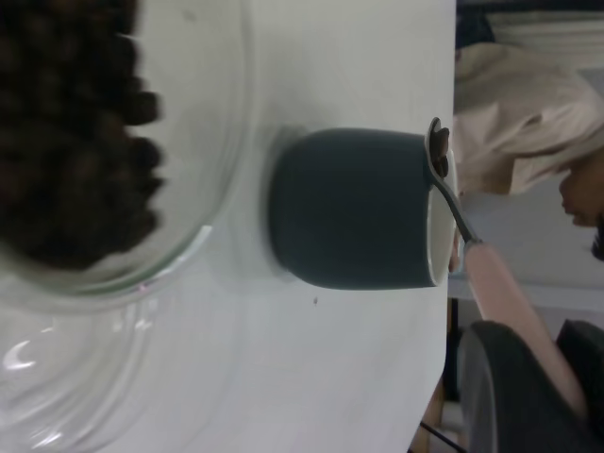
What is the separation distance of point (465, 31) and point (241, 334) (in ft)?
3.236

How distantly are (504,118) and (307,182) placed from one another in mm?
856

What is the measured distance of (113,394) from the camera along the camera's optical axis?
219mm

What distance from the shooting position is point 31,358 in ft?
0.603

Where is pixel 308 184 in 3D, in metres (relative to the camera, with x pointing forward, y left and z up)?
(0.297, 0.000, 0.025)

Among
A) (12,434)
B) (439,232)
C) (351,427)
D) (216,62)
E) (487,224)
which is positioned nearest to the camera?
(12,434)

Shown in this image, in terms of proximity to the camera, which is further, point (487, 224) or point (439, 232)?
point (487, 224)

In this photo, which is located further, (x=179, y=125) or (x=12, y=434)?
(x=179, y=125)

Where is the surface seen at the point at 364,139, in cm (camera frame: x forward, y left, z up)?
(30.1, -2.9, 4.9)

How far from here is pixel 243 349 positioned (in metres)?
0.308

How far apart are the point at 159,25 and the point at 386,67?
1.036 feet

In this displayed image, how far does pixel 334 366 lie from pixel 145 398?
0.217 meters

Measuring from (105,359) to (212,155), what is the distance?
10.6 centimetres

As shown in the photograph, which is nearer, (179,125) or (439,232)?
(179,125)

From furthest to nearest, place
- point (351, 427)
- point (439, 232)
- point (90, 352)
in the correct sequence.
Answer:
point (351, 427), point (439, 232), point (90, 352)

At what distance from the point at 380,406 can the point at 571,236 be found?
45.54 inches

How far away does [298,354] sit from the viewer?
0.374 metres

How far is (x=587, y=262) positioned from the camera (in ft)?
4.966

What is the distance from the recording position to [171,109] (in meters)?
0.241

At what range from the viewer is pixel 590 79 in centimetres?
117.2

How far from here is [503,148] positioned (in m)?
1.104

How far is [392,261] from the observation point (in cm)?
28.5

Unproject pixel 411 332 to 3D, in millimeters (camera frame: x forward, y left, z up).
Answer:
(672, -120, -116)
